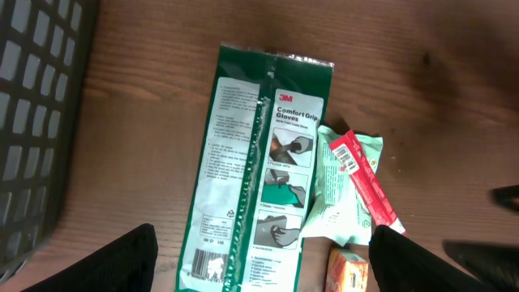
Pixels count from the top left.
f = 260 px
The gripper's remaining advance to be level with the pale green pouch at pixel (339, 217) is 15.1 centimetres.
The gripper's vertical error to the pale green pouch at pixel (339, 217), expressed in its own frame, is 12.2 centimetres down.
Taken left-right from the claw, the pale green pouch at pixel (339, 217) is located 8.4 centimetres right.
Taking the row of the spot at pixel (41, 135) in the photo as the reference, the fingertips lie below it.
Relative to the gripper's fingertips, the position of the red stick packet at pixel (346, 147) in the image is higher.
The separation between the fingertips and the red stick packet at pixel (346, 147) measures 21.4 centimetres.
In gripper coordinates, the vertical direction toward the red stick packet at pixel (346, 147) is down.
